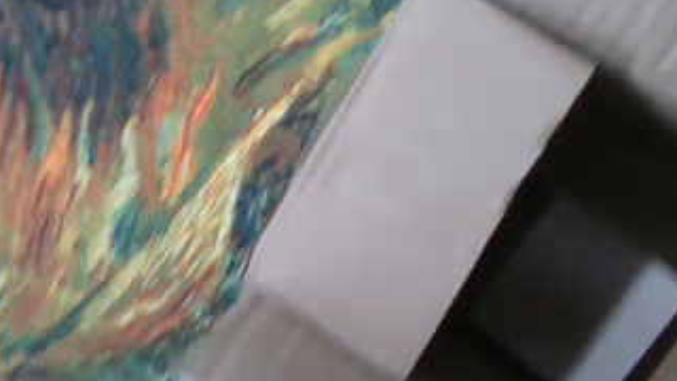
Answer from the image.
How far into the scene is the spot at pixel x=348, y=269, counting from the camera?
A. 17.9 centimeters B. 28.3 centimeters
B

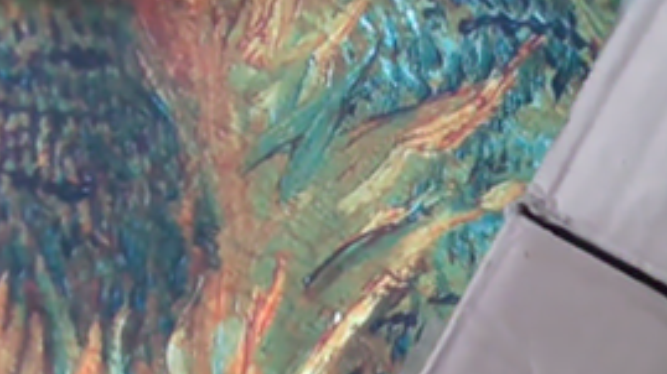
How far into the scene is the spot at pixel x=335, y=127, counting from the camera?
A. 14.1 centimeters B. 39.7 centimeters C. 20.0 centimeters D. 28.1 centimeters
B

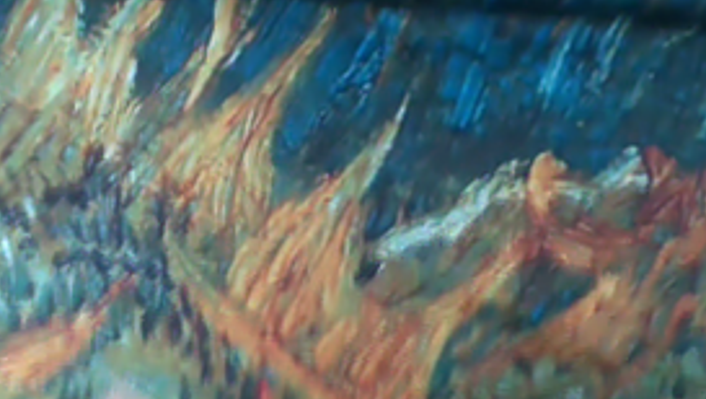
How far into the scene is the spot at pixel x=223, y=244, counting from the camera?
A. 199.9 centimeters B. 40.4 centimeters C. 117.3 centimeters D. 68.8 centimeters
B

